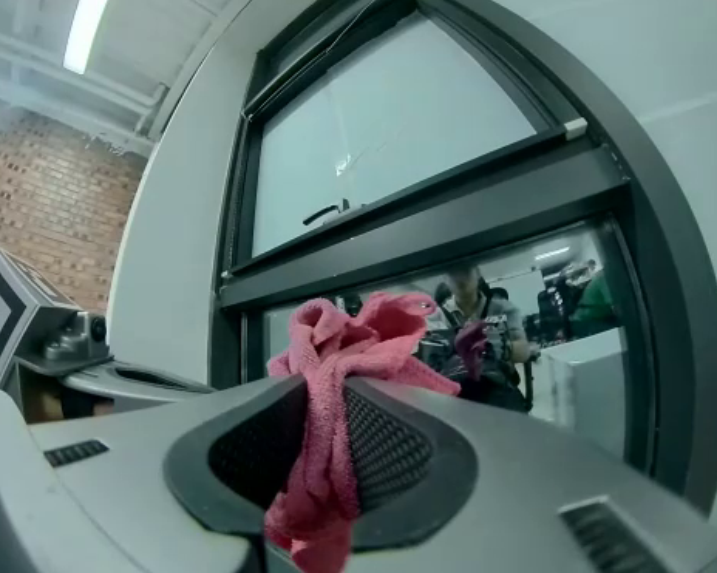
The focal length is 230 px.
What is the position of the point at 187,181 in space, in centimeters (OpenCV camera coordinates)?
(-52.7, -32.2, 56.8)

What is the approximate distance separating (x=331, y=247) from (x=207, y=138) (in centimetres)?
71.0

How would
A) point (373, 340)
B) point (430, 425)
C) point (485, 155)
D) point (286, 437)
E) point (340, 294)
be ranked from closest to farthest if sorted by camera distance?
point (430, 425) < point (286, 437) < point (373, 340) < point (485, 155) < point (340, 294)

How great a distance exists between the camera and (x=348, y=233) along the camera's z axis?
0.40 m

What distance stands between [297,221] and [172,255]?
364 mm

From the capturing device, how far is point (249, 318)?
0.67m

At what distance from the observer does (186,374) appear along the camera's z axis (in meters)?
0.50

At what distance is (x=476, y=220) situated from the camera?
0.914 ft

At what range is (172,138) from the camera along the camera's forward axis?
52.5 centimetres

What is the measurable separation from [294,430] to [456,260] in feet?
1.13

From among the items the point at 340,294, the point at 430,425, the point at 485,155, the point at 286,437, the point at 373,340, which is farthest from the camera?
the point at 340,294

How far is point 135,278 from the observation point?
43.1 centimetres

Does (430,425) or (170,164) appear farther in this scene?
(170,164)

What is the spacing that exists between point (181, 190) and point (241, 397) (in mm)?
754

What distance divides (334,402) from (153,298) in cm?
61.7

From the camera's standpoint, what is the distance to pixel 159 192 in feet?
1.63

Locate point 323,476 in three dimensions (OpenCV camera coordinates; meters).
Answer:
(-0.015, 0.099, 0.105)

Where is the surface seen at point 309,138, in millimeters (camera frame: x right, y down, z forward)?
(-142, -456, 623)

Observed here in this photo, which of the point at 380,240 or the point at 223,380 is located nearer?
the point at 380,240

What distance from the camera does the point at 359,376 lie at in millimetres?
112

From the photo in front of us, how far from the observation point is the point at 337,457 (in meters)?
0.10

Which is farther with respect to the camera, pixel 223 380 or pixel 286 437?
pixel 223 380

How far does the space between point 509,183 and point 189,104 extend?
1021 millimetres
